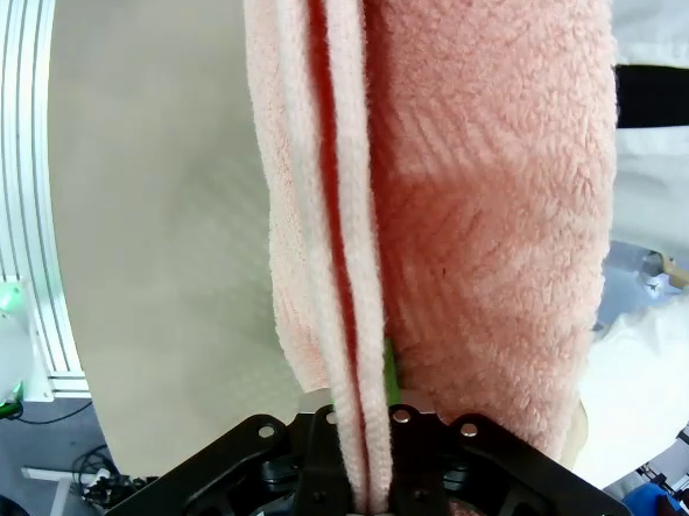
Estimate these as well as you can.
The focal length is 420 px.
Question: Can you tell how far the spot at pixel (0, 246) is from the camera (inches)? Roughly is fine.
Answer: 21

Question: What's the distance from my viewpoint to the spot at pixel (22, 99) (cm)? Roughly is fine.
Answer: 48

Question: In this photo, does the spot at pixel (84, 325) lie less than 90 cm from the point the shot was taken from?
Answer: Yes

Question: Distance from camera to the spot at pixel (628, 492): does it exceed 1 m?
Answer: Yes

